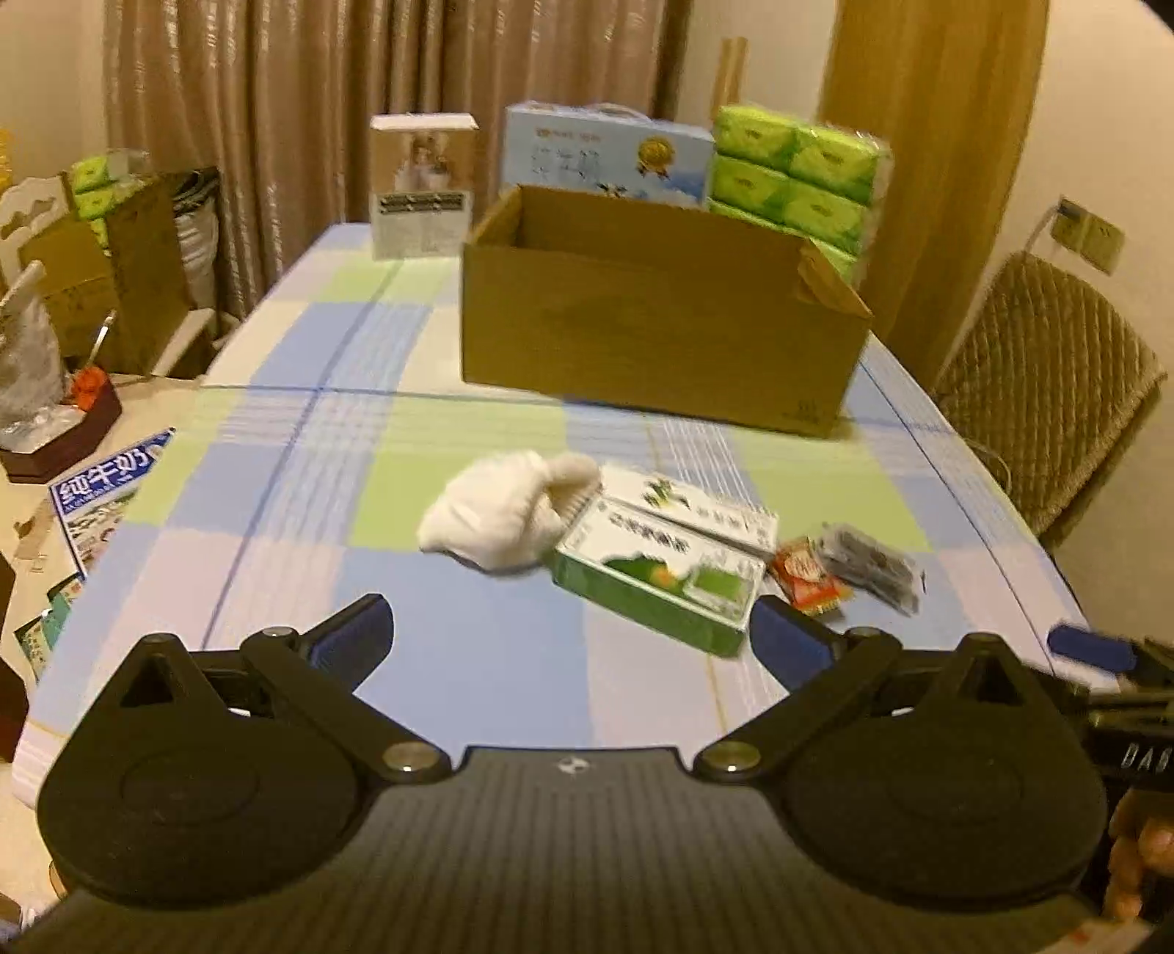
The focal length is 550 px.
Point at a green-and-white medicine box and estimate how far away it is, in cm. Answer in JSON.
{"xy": [690, 588], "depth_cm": 29.1}
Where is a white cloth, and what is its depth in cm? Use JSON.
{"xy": [507, 508], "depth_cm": 30.0}
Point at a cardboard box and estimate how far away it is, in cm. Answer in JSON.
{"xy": [621, 303], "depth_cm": 39.9}
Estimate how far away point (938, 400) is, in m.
0.944
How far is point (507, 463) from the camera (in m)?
0.315
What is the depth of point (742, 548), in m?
0.326
